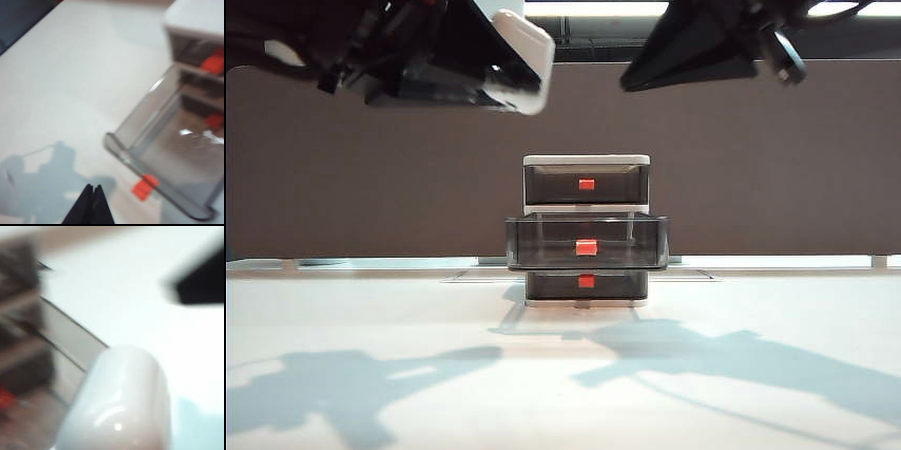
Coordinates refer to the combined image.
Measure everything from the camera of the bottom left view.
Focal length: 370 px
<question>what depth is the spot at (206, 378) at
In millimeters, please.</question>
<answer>approx. 384 mm</answer>
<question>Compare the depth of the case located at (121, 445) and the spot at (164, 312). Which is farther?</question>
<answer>the spot at (164, 312)</answer>
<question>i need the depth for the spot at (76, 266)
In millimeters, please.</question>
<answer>approx. 556 mm</answer>
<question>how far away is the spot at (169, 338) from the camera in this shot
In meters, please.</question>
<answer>approx. 0.435 m</answer>
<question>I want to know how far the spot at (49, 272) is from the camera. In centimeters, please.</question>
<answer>approx. 54.1 cm</answer>
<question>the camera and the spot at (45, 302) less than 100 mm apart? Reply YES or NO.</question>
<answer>NO</answer>
